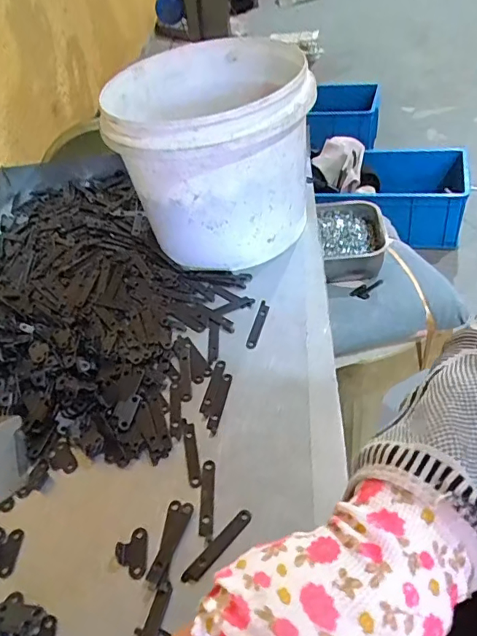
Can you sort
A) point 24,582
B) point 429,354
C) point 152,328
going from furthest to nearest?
point 429,354 → point 152,328 → point 24,582

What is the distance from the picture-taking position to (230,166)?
41.3 cm

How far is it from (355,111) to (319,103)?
0.153m

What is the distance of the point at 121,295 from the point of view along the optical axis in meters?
0.477

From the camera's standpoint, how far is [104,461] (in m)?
0.361

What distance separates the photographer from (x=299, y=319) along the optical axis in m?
0.435

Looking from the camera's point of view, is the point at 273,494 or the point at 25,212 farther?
the point at 25,212

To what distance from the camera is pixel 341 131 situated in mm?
2160

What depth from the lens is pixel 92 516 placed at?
0.332 meters

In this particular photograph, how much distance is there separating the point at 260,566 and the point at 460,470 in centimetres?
9.9

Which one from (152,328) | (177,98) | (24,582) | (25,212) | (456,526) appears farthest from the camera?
(25,212)

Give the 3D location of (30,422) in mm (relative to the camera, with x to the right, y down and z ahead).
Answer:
(-158, 79, 384)

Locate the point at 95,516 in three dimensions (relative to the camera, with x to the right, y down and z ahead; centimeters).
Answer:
(-9.3, 13.0, 33.2)

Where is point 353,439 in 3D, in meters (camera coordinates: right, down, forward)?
(0.204, 0.216, 0.899)

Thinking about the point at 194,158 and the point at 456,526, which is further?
the point at 194,158

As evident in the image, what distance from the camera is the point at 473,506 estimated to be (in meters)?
0.216

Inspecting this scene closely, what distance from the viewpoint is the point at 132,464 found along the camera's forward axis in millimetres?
355

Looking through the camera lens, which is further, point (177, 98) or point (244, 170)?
point (177, 98)

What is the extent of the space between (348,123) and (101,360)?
78.77 inches

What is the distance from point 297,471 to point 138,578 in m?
0.116

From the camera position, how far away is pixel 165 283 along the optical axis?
0.491m

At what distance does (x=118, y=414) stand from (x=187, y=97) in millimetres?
361

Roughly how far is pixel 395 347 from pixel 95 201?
0.512 metres
